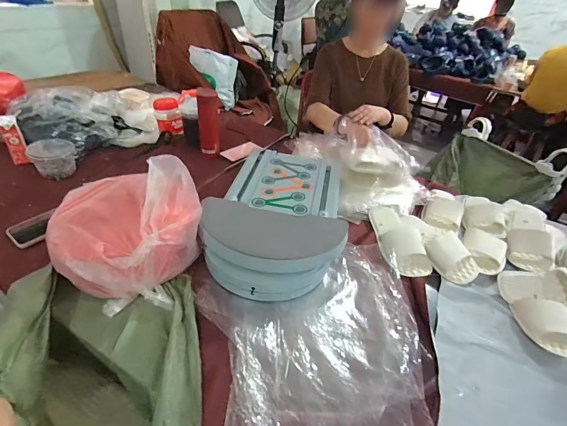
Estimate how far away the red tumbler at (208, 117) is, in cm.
104.7
